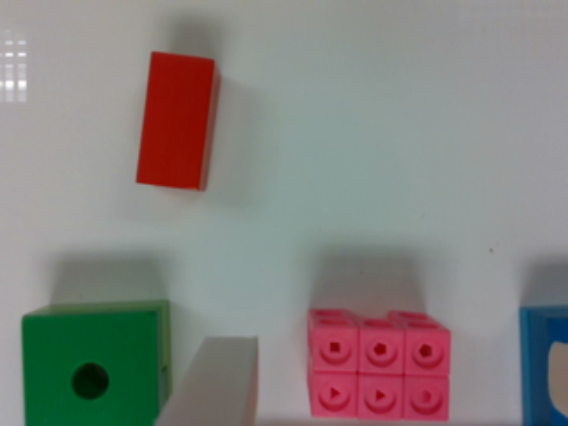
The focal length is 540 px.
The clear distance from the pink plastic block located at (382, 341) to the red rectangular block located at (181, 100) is 3.6 in.
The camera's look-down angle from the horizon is 89 deg.
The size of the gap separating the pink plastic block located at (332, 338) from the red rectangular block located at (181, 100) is 3.0 in.
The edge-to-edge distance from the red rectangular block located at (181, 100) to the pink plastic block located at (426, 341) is 4.1 in.
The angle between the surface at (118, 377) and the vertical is 88 deg.
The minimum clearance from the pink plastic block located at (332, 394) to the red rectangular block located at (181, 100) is 3.7 in.
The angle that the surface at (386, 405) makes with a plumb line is 82 deg.
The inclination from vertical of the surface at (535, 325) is 0 deg.
